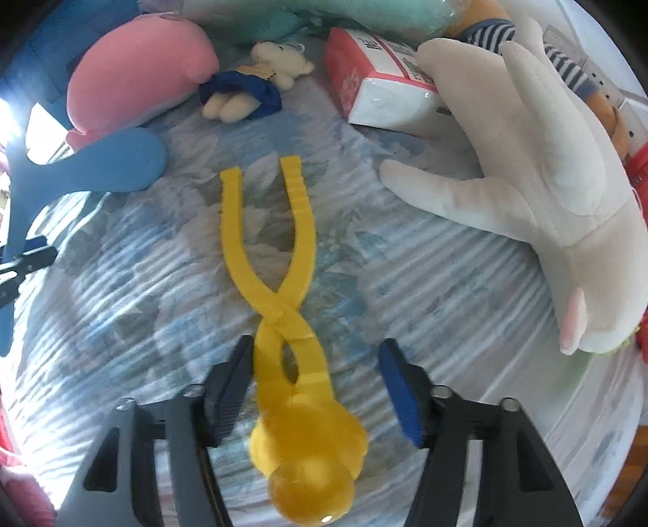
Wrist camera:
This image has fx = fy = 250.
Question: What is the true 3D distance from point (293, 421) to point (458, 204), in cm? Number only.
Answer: 13.6

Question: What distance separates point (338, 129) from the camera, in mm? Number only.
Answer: 155

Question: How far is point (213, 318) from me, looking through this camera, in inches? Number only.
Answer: 4.6

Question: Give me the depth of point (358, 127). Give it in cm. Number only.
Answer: 15.7

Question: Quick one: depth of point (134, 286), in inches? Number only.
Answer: 4.8

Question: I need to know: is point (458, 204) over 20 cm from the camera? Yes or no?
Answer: No

